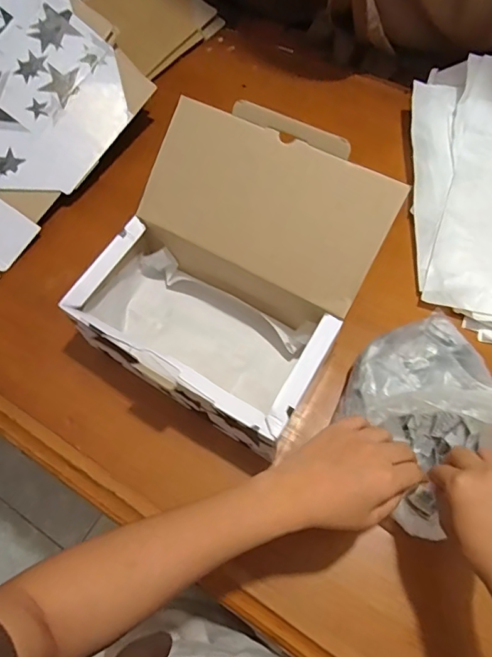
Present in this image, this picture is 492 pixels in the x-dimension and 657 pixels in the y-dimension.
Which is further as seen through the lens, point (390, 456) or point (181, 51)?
point (181, 51)

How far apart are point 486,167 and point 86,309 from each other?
573 mm

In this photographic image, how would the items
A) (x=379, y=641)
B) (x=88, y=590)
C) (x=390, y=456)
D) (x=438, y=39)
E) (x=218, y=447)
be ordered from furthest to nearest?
(x=438, y=39) → (x=218, y=447) → (x=379, y=641) → (x=390, y=456) → (x=88, y=590)

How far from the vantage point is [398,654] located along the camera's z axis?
1.436ft

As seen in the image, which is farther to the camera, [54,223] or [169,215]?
[54,223]

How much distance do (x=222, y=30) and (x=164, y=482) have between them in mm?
778

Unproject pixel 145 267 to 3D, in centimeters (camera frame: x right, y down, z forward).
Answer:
(-13.4, -8.1, 62.3)

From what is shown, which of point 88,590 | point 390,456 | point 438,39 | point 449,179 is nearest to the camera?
point 88,590

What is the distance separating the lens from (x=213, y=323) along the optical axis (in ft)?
1.972

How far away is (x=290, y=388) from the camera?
0.457 m

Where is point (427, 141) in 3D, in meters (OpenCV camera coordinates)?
(0.260, -0.268, 0.671)

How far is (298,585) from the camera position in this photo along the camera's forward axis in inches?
18.59

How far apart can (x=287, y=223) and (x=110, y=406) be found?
0.298 m

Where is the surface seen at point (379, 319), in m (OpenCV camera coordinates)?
(0.172, -0.012, 0.601)

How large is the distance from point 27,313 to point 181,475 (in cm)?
31.0

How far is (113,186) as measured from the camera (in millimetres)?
710

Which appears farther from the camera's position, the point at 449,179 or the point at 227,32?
the point at 227,32

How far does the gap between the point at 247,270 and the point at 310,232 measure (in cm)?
8.1

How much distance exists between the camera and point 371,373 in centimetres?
49.5

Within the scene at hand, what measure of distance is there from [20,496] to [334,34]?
1284mm

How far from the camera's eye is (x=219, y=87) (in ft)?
2.567

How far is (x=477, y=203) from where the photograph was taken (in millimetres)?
634

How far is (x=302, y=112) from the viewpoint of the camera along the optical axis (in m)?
0.765
